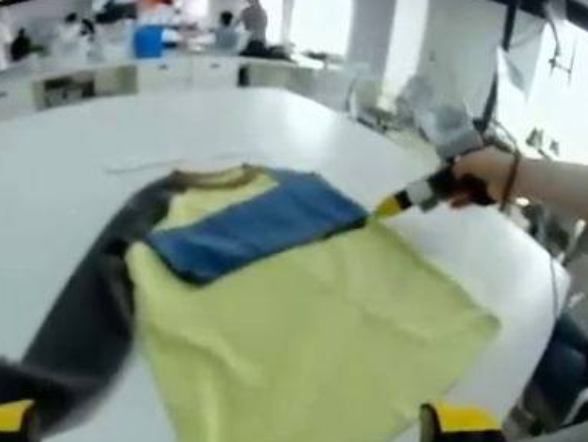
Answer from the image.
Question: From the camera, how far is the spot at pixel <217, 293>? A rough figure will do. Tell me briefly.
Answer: Estimated at 29 cm.

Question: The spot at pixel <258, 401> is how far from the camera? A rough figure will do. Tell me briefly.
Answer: The camera is 21 cm from the spot at pixel <258, 401>.

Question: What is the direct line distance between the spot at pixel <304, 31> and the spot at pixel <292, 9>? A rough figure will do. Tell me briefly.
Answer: Looks like 48 cm.

